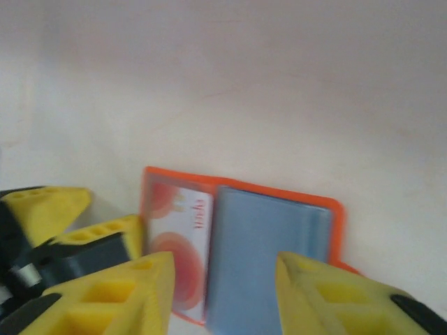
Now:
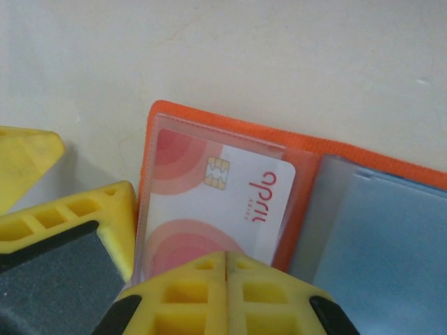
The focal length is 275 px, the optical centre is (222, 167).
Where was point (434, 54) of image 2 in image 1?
[295, 139]
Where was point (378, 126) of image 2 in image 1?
[275, 176]
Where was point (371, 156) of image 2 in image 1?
[274, 192]
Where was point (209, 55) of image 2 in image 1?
[187, 135]
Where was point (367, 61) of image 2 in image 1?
[267, 142]
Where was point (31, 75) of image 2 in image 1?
[66, 142]
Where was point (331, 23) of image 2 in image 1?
[249, 121]
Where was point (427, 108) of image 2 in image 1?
[296, 166]
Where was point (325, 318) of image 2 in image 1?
on the gripper
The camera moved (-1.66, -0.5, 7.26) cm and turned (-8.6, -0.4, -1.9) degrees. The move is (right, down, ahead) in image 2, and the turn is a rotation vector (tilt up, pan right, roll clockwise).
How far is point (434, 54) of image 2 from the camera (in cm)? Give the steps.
Same point in image 1: (295, 139)
Lens distortion: small
Without the rotation = (295, 139) rotated by (8.6, 0.4, 1.9) degrees = (301, 99)
Parallax in x = 301 − 434 = -133 px
Pixels from centre = 301 − 222 = 79 px
Depth = (focal length × move right − pixels from centre × move ahead) / parallax = (275 × (-1.66) − 79 × 7.26) / (-133) = (-456.5 − 573.54) / (-133) = -1030.04 / (-133) = 7.7 cm
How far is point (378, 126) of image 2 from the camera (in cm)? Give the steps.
Same point in image 1: (275, 176)
Lens distortion: small
Without the rotation = (275, 176) rotated by (8.6, 0.4, 1.9) degrees = (278, 136)
Parallax in x = 278 − 378 = -100 px
Pixels from centre = 278 − 222 = 56 px
Depth = (focal length × move right − pixels from centre × move ahead) / parallax = (275 × (-1.66) − 56 × 7.26) / (-100) = (-456.5 − 406.56) / (-100) = -863.06 / (-100) = 8.6 cm
